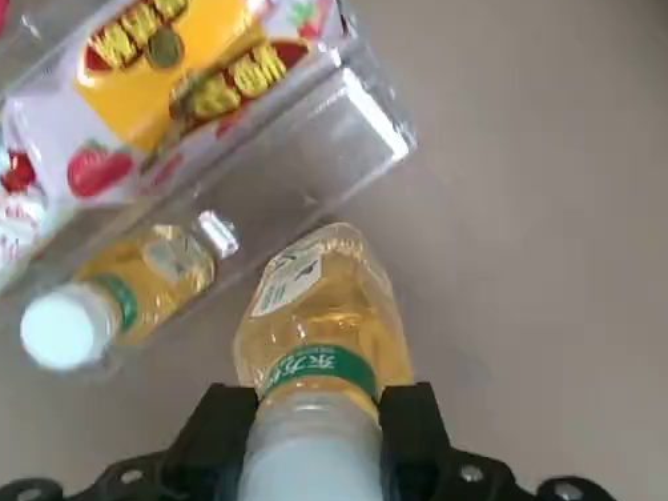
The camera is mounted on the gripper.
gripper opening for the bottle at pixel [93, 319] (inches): 2.2
